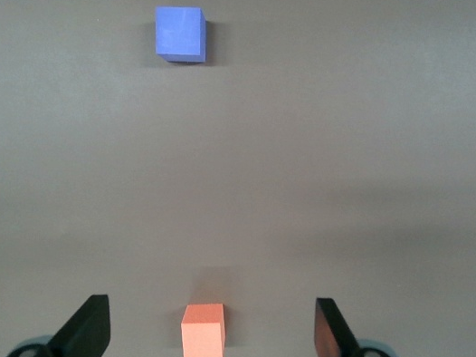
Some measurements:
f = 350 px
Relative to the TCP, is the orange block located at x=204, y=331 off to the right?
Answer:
No
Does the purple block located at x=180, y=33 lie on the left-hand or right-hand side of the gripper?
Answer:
left
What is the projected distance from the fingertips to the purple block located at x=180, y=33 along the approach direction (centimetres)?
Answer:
32.0 centimetres from the fingertips.
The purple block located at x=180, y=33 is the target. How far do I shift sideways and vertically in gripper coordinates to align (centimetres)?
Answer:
You'd move 6.2 centimetres left and 21.0 centimetres up.
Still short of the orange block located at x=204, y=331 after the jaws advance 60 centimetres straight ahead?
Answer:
No
